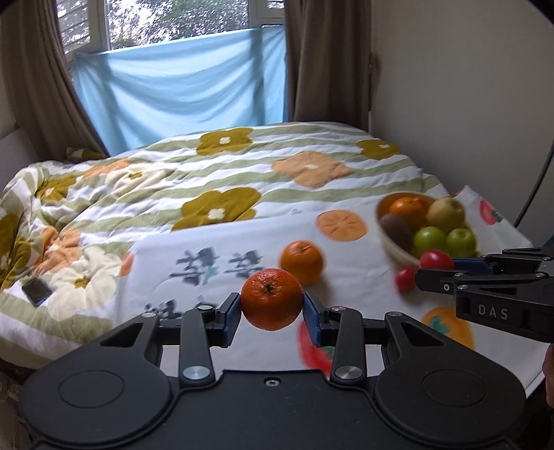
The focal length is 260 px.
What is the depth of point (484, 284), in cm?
11.7
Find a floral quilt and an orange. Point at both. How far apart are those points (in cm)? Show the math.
Floral quilt: at (72, 221), depth ≈ 76.8 cm
Orange: at (272, 297), depth ≈ 13.3 cm
Offset in the image plane ≈ 77.6 cm
Depth offset = 76.8 - 13.3 = 63.5 cm
Straight-line distance = √(offset in the image plane² + depth offset²) = √(77.6² + 63.5²) = 100.3 cm
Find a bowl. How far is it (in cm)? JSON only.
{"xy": [395, 252], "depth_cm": 33.3}
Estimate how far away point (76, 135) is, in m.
1.17
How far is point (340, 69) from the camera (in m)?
1.26
